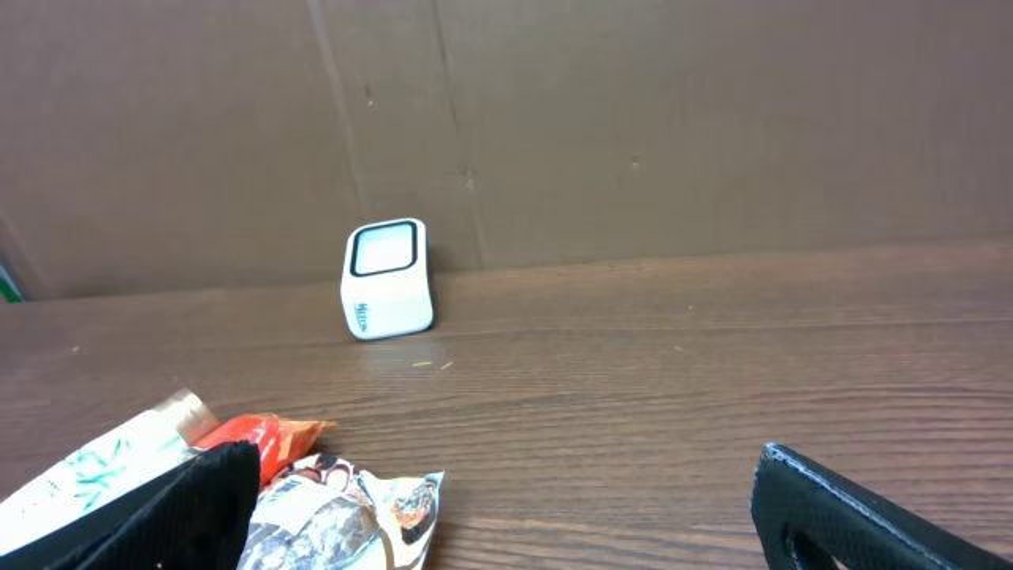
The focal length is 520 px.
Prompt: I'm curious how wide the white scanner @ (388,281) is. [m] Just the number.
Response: 0.092

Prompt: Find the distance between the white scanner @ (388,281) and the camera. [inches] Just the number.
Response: 20.6

